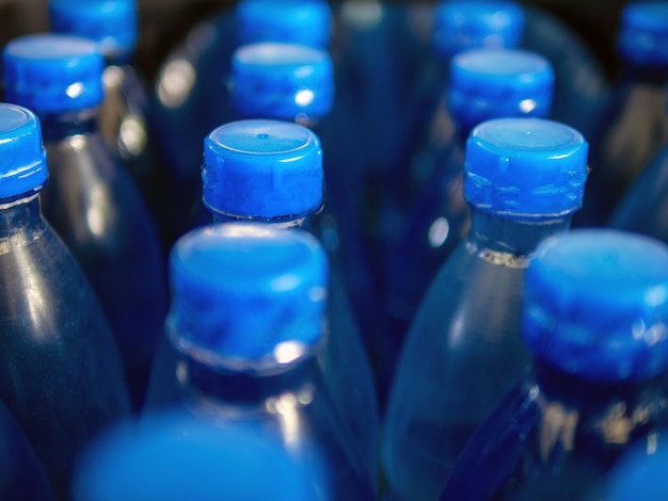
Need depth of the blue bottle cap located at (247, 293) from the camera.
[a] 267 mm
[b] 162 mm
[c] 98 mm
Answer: a
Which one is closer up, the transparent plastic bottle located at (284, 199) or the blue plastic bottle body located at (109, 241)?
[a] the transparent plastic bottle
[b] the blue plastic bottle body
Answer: a
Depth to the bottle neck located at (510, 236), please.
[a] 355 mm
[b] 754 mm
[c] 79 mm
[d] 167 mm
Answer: a
